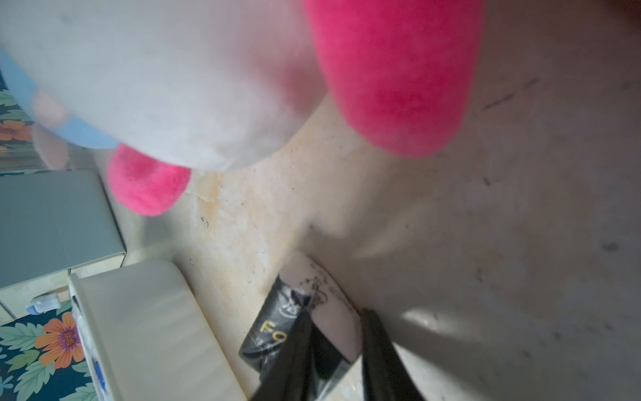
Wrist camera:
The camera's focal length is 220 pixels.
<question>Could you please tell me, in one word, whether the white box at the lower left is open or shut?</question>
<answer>Shut</answer>
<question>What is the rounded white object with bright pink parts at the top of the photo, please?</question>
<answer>A plush toy</answer>
<question>Could you work out the distance between point column 371, row 302 and the black packet seen at column 273, row 332 in centimetres? No need to be exact.</question>
<answer>5 cm.</answer>
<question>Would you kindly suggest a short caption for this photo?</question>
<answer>Gripper above a cluttered pale surface</answer>
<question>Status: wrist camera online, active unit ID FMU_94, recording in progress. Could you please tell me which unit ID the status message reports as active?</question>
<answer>The active unit ID is FMU_94.</answer>
<question>delta depth point column 111, row 277 vs point column 356, row 284 in centimetres? No need to be exact.</question>
<answer>8 cm.</answer>
